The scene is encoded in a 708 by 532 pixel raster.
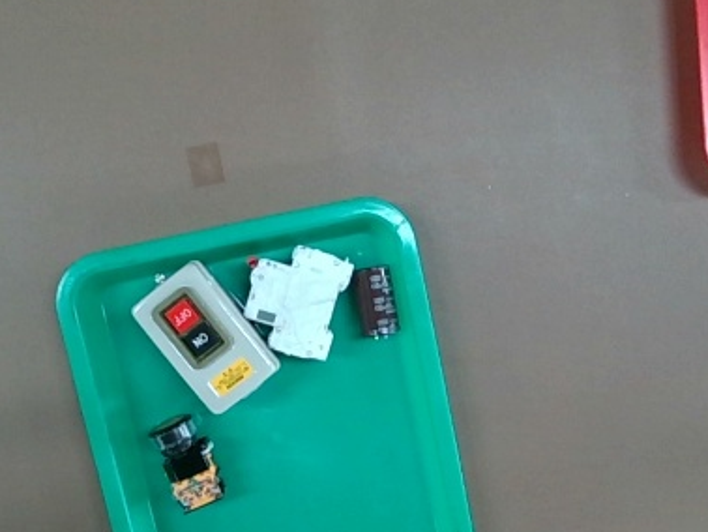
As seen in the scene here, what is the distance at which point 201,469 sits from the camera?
20.39 inches

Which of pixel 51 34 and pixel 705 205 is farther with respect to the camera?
pixel 705 205

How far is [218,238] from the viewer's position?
0.527 metres

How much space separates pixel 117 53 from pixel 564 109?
1.104ft

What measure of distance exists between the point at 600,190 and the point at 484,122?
10.5 centimetres

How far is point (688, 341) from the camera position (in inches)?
22.85

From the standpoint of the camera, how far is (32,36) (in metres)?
0.538

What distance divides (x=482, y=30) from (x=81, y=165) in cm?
31.4

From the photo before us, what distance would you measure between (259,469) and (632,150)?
0.380 m

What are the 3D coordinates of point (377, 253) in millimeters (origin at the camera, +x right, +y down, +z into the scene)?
(17, -8, 552)

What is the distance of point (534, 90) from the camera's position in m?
0.569

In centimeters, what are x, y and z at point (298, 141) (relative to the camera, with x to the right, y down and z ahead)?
(-4.1, -9.1, 55.4)

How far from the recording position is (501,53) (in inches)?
22.31

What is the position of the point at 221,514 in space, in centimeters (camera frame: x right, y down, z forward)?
(-10.3, 19.3, 54.5)

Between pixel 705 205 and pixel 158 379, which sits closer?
pixel 158 379

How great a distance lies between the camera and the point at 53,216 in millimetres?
539

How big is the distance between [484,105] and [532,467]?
28.5cm

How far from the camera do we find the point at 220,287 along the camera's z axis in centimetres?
50.8

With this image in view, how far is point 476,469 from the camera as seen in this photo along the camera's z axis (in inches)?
22.29

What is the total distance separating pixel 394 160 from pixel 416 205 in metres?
0.038

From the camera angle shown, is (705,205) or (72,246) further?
(705,205)
